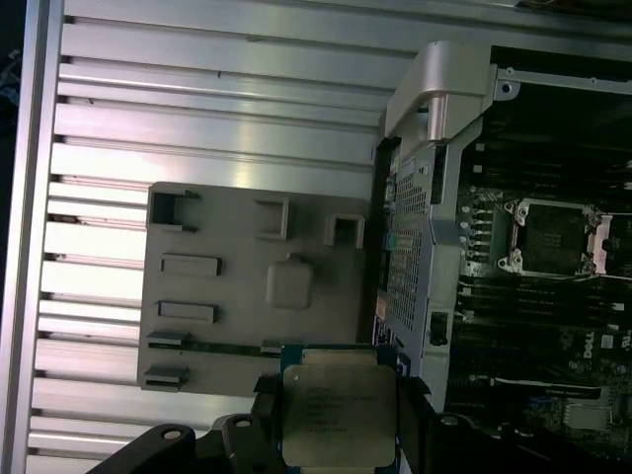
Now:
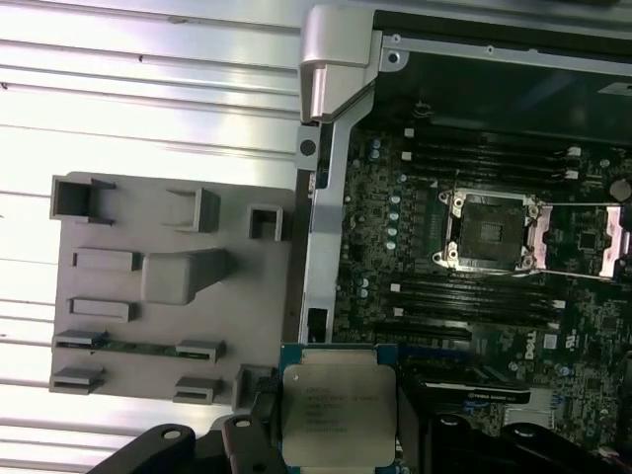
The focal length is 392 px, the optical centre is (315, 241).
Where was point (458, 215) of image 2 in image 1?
[522, 224]
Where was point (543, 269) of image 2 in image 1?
[603, 273]
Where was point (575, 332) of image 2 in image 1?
[629, 332]
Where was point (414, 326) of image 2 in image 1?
[481, 327]
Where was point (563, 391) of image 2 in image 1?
[619, 388]
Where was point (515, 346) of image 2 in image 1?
[575, 345]
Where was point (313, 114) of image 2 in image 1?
[430, 137]
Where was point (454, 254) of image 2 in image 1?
[519, 260]
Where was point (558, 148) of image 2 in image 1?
[617, 161]
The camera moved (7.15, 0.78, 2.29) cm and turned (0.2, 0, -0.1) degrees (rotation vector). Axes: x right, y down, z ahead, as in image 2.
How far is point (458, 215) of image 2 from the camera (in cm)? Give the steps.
Same point in image 1: (522, 224)
Lens distortion: small
Without the rotation = (522, 224) rotated by (-0.2, 0, 0.1) degrees = (522, 226)
Shift in x = 522 − 458 = 64 px
Pixels from centre = 522 − 315 = 207 px
Depth = (focal length × move right − pixels from centre × move ahead) ÷ shift = (392 × 7.15 − 207 × 2.29) ÷ 64 = (2802.8 − 474.03) ÷ 64 = 2328.77 ÷ 64 = 36.4 cm
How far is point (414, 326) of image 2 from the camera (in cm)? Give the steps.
Same point in image 1: (481, 327)
Lens distortion: small
Without the rotation = (481, 327) rotated by (-0.2, 0, 0.1) degrees = (481, 329)
Shift in x = 481 − 414 = 67 px
Pixels from centre = 481 − 315 = 166 px
Depth = (focal length × move right − pixels from centre × move ahead) ÷ shift = (392 × 7.15 − 166 × 2.29) ÷ 67 = (2802.8 − 380.14) ÷ 67 = 2422.66 ÷ 67 = 36.2 cm
